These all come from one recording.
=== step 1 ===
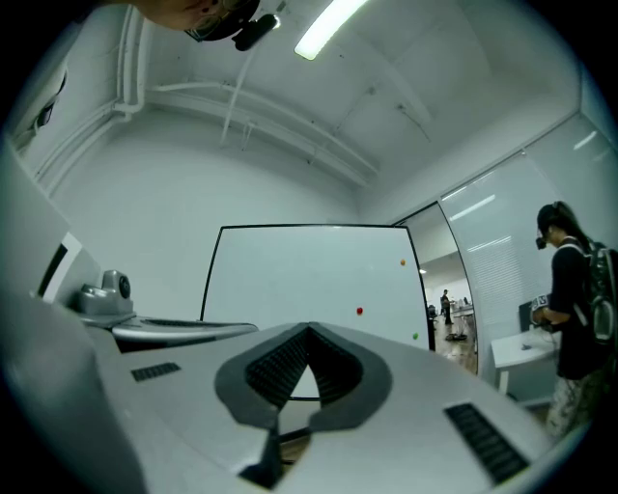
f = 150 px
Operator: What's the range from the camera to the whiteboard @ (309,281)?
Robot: 0.70 metres
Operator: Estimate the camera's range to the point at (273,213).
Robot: 1.58 metres
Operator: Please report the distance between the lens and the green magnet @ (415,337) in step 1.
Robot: 0.57 metres
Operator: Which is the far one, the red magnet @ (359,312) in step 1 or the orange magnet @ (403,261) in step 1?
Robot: the orange magnet
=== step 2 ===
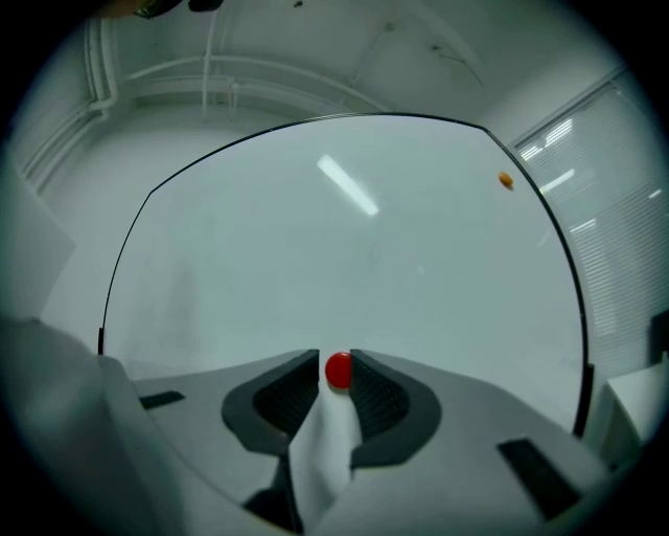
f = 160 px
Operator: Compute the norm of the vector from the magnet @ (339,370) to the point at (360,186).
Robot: 0.20 metres
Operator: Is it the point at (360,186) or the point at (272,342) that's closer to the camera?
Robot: the point at (272,342)
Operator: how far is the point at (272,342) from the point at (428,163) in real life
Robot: 0.31 metres
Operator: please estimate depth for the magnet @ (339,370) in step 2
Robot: 0.12 metres
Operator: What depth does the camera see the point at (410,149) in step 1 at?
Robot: 1.76 metres
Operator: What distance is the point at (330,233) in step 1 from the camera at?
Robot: 0.82 metres
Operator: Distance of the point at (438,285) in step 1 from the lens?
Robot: 1.46 metres
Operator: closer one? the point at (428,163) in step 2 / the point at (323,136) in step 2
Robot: the point at (428,163) in step 2
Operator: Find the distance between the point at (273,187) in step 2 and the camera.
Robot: 0.21 metres
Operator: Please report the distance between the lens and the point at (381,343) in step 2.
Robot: 0.12 metres
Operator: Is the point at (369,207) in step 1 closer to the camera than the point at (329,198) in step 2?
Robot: no
